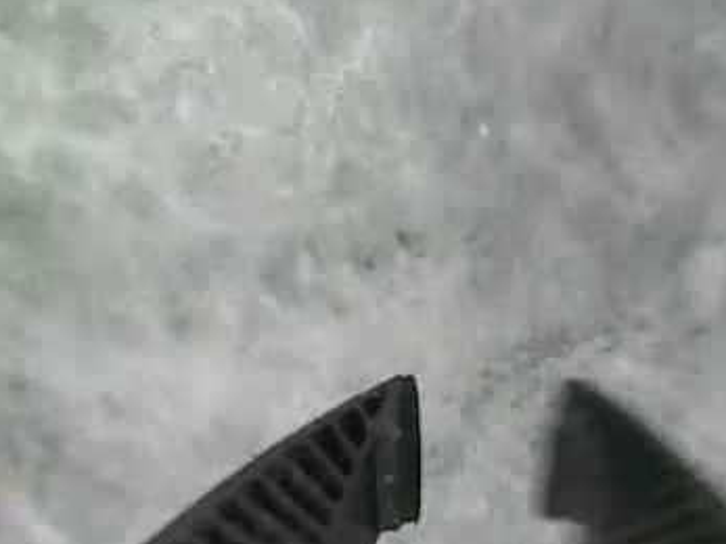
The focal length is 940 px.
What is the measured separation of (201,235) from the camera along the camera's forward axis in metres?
0.16

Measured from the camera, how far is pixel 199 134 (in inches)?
6.40

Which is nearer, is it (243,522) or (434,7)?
(243,522)

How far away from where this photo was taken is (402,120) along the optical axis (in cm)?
15.6

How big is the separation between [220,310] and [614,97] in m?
0.07

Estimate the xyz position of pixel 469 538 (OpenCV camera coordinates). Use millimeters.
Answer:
(18, 46, 161)

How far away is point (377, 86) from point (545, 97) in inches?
1.09

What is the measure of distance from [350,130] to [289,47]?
0.055 feet

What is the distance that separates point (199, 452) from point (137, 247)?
1.45 inches

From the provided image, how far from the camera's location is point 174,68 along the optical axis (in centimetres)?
16.2

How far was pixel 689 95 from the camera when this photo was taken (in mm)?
147

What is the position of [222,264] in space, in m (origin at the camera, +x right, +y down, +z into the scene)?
(-0.023, -0.001, 0.164)

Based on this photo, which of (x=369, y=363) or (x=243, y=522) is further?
(x=369, y=363)

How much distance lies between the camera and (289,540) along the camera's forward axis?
0.326 feet

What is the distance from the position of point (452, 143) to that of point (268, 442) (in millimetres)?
60

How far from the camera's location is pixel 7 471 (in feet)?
0.57

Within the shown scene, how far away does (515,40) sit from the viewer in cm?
15.2

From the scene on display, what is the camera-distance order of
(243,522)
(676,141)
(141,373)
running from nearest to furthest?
1. (243,522)
2. (676,141)
3. (141,373)

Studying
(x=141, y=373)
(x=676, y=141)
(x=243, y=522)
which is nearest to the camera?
(x=243, y=522)

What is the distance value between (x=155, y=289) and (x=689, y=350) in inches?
3.57

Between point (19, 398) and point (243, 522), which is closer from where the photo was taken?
point (243, 522)

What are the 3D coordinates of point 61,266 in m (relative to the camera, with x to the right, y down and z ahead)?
(-0.051, -0.001, 0.170)

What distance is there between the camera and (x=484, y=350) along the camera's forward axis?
15.8cm
